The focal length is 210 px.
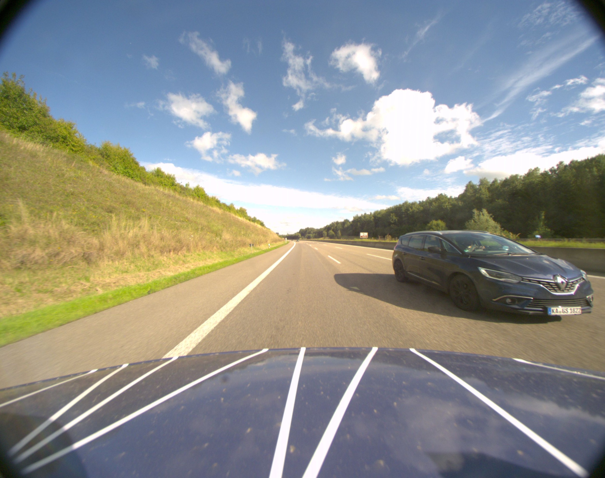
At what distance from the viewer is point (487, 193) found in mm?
60799

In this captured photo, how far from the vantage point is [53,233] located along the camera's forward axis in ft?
26.8

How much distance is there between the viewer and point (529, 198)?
51.4m

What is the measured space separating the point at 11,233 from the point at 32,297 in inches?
107

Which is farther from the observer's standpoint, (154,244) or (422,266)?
(154,244)

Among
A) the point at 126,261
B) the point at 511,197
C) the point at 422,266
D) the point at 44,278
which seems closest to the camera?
the point at 422,266

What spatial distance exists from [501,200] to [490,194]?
398 centimetres

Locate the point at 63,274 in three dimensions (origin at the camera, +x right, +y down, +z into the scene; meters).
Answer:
(-8.42, 1.17, 7.46)

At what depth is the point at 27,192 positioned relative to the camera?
1049 centimetres

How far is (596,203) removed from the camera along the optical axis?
40557 mm

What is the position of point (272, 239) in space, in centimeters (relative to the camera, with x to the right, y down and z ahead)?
(-907, -59, 6259)

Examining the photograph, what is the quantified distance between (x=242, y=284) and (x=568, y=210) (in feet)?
236

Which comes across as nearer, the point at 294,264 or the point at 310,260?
the point at 294,264

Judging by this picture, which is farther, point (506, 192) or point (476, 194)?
point (476, 194)

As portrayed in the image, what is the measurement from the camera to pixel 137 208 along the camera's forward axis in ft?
56.7

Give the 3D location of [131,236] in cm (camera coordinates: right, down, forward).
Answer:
(-953, -26, 1177)

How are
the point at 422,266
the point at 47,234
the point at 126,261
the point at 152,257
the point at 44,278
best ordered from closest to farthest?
the point at 422,266 → the point at 44,278 → the point at 47,234 → the point at 126,261 → the point at 152,257

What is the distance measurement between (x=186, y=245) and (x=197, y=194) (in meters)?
46.0

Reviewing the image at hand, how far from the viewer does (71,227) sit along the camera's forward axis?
874 cm

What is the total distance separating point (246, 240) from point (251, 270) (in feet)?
72.8

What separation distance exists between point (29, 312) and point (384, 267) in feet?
34.7

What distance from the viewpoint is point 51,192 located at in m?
12.0

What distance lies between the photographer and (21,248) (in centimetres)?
686
